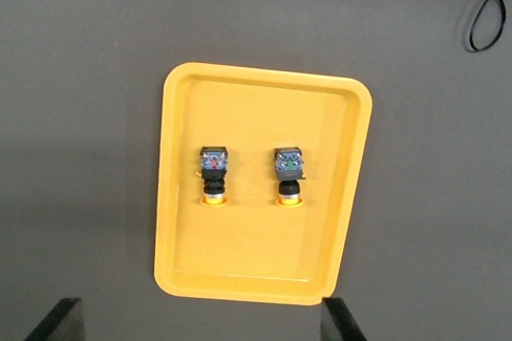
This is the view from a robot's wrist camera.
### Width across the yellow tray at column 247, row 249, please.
about 26.4 cm

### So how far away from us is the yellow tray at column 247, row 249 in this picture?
about 60.4 cm

